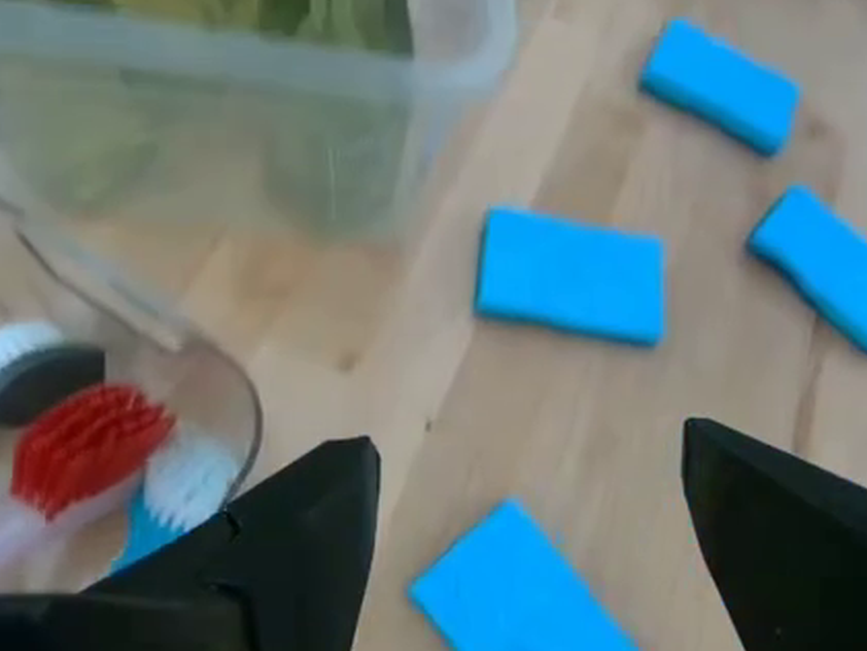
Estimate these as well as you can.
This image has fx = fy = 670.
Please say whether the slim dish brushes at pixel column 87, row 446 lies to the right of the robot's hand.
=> no
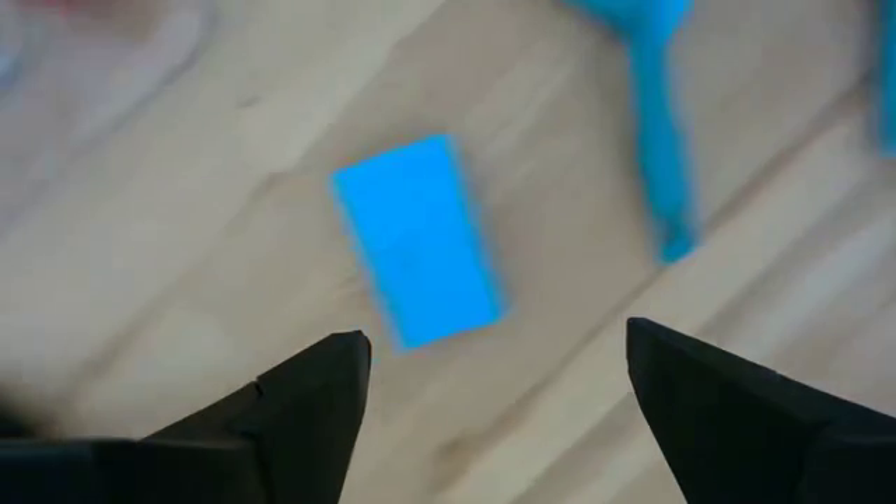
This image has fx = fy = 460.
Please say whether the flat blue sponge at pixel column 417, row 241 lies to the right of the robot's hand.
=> no
